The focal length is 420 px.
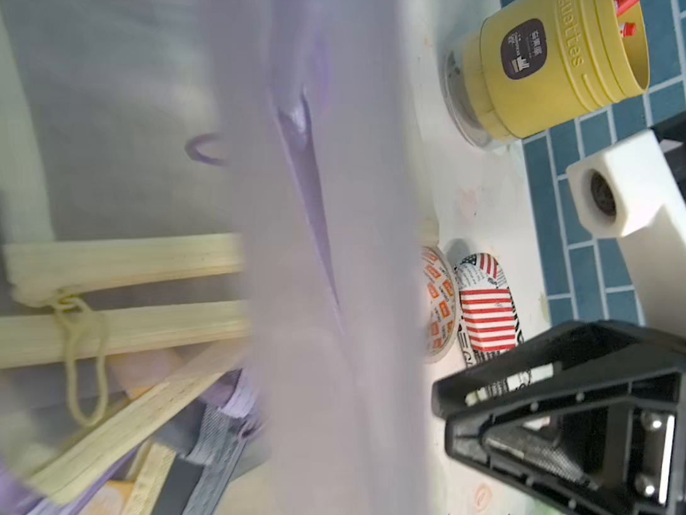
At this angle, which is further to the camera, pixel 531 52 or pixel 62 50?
pixel 531 52

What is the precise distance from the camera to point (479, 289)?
349 mm

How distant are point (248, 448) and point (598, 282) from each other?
1.609 feet

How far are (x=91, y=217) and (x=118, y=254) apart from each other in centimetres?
1.9

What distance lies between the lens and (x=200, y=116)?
0.237 m

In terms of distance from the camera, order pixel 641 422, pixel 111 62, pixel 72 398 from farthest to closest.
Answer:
pixel 111 62
pixel 72 398
pixel 641 422

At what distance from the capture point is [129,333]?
0.193 m

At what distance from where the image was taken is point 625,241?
0.472ft

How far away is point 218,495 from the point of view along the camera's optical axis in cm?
21.6

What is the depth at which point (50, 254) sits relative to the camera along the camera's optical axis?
18.4cm

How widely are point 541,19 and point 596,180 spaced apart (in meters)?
0.253

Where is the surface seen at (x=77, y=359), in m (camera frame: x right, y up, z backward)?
(-0.105, -0.039, -0.187)

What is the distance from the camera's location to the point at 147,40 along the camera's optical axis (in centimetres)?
22.5

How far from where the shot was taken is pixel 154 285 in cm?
21.0

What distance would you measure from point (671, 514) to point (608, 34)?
30.5 cm

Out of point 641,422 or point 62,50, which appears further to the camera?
point 62,50

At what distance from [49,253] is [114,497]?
0.321 feet

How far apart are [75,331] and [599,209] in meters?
0.208

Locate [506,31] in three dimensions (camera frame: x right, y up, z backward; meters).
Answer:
(0.142, 0.181, -0.354)

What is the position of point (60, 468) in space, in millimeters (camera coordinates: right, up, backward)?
(-108, -78, -180)

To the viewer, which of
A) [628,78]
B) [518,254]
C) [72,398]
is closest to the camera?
[72,398]

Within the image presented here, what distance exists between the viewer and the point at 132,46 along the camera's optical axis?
0.220 meters

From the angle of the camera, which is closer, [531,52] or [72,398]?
[72,398]
